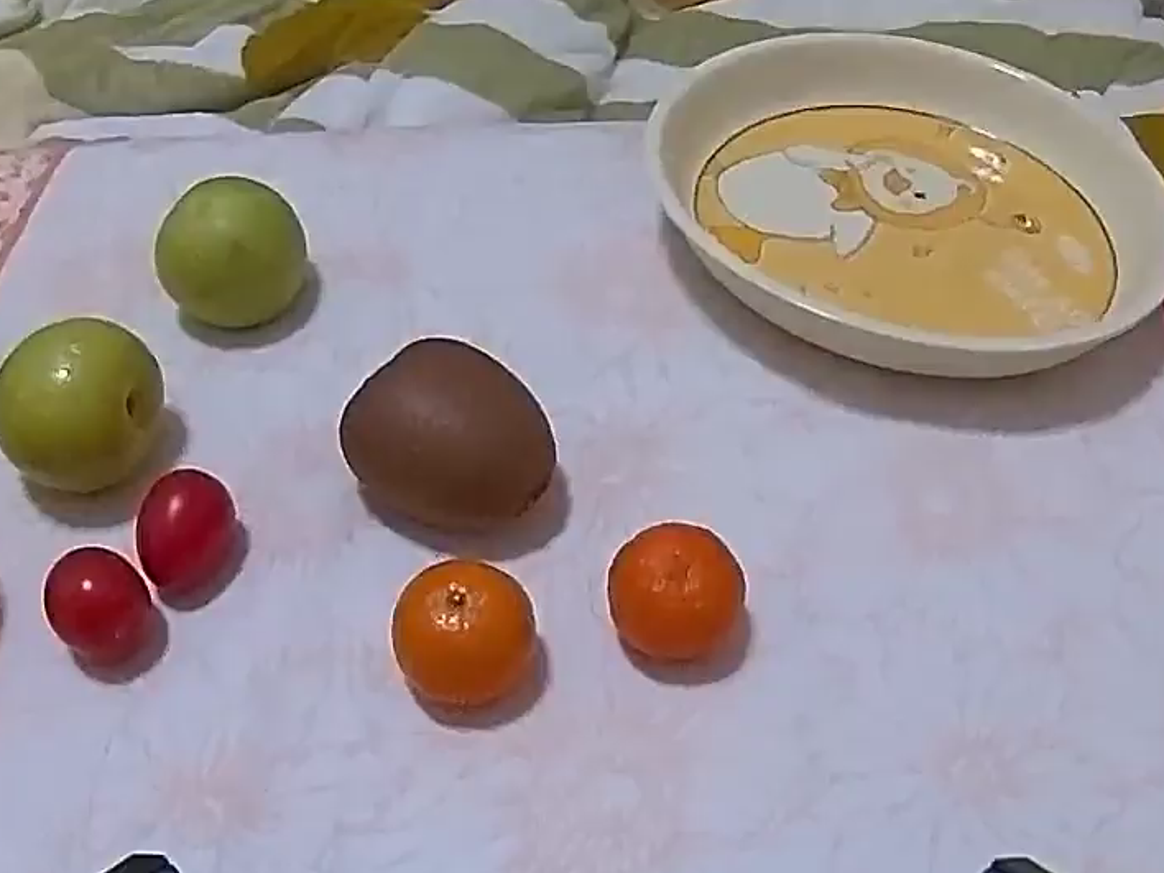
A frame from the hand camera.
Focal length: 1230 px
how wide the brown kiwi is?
Approximately 5.3 cm
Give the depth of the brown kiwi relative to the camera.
Approximately 33.2 cm
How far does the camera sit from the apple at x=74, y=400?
Approximately 33.5 cm
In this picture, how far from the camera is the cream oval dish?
Approximately 44.4 cm
